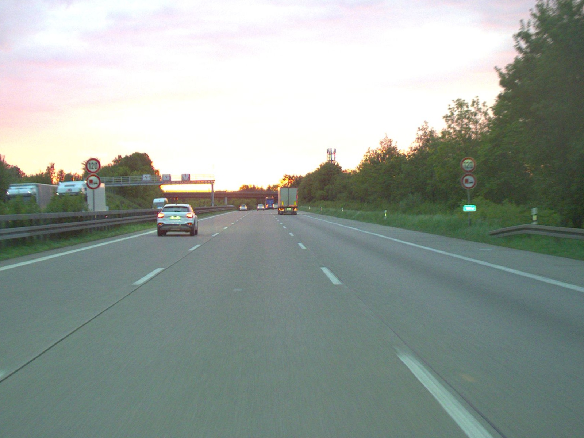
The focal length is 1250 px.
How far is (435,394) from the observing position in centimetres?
1009

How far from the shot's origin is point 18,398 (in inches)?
384

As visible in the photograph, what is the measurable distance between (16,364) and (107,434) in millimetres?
3767

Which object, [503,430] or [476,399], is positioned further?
[476,399]

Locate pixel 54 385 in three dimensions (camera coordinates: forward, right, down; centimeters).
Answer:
(1046, -199, 139)

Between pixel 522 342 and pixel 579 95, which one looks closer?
pixel 522 342

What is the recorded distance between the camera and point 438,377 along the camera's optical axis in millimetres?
11101

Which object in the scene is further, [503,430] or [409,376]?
[409,376]

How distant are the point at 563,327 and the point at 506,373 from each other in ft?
14.1

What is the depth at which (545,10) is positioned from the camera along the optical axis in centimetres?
5480

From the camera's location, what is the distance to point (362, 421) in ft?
29.1

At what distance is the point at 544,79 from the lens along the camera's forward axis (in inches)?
2136

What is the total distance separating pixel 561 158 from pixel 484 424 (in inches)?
1927

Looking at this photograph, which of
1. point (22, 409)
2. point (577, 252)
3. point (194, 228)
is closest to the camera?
point (22, 409)

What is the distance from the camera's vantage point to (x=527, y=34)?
54534 millimetres

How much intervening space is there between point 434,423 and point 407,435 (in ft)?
1.78

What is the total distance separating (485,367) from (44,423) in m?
4.69

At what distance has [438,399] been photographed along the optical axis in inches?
384

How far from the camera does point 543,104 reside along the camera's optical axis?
5057 cm

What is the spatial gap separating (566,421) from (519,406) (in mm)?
676

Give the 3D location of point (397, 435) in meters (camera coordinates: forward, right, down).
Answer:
(8.26, 0.70, 1.42)

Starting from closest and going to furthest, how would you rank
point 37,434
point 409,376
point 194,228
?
point 37,434
point 409,376
point 194,228

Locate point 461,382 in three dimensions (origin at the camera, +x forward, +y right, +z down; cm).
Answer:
(1077, 146, 140)
